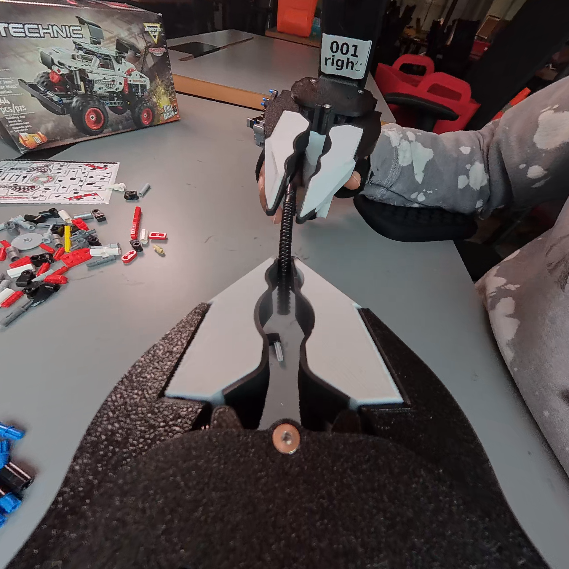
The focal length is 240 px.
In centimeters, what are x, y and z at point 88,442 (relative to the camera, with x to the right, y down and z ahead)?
(-4.4, 3.6, 5.4)

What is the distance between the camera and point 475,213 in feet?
1.127

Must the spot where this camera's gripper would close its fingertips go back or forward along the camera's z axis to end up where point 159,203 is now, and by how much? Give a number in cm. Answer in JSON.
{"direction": "forward", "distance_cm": 15.1}

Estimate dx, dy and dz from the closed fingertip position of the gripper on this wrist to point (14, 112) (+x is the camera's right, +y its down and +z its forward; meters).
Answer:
(-0.336, -0.200, 0.145)

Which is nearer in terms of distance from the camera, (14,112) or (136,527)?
(136,527)

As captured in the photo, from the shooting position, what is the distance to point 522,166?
27.2cm

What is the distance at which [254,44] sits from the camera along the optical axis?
107.2 centimetres

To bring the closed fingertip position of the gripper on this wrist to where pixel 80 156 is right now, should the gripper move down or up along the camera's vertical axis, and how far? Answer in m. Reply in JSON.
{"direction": "up", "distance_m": 0.172}

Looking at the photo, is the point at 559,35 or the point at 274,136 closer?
the point at 274,136

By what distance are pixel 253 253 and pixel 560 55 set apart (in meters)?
3.432

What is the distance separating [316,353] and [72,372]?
188 mm

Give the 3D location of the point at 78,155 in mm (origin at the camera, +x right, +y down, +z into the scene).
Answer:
(-298, -186, 345)

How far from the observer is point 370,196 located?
0.350 meters

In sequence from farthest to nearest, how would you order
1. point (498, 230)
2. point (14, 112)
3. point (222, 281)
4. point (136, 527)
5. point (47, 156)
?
1. point (498, 230)
2. point (47, 156)
3. point (14, 112)
4. point (222, 281)
5. point (136, 527)

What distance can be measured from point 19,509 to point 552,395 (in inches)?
13.53

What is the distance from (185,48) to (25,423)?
1070 millimetres

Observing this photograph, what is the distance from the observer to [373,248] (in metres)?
0.306

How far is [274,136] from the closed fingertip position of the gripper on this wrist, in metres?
0.099

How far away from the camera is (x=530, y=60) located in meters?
0.718

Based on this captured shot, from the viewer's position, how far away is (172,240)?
26.5 centimetres

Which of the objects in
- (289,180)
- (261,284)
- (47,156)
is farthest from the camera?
(47,156)

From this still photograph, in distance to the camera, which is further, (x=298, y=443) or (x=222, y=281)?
(x=222, y=281)

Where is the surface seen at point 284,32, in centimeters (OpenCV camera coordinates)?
(-0.1, -217.4, 206.1)

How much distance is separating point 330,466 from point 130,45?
554mm

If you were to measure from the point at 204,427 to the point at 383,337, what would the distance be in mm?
62

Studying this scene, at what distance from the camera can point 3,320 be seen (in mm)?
178

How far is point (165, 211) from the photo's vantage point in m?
0.294
